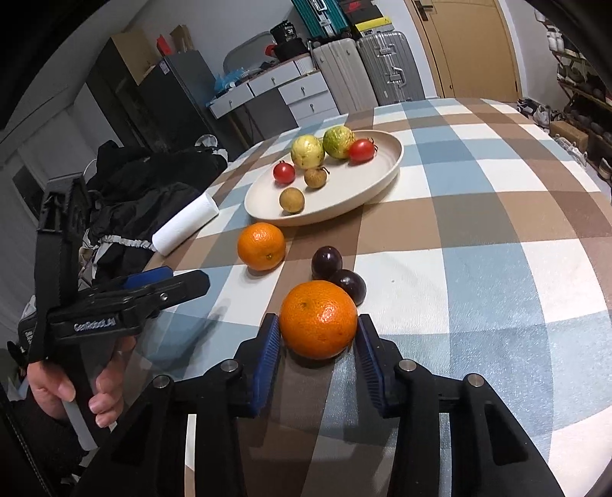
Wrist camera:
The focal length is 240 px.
the orange at (317, 320) width across: 40 mm.
the orange at (317, 320) observed depth: 109 mm.
measured depth of the plate at (351, 185): 243 mm.
the white roll at (202, 209) camera range: 327 mm.
